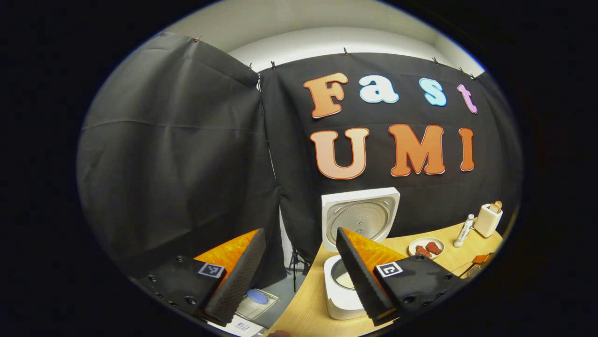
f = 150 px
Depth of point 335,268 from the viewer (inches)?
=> Point 335,268 sits about 14.0 in away.
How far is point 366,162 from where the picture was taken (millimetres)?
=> About 744 mm.
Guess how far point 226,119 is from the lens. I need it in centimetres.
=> Somewhere near 61.5 cm.
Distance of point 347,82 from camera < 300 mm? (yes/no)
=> no
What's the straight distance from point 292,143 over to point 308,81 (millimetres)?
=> Straight line: 480 mm.
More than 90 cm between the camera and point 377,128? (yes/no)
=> no
